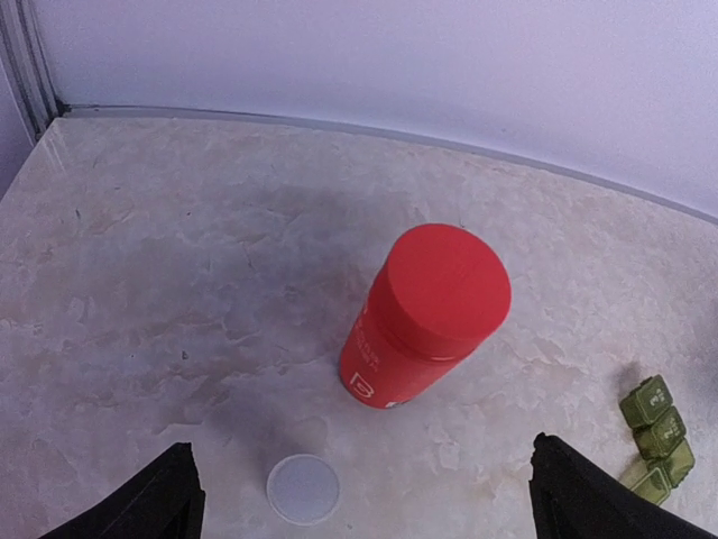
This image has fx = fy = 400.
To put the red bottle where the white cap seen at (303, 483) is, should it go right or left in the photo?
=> left
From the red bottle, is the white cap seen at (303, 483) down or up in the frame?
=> down
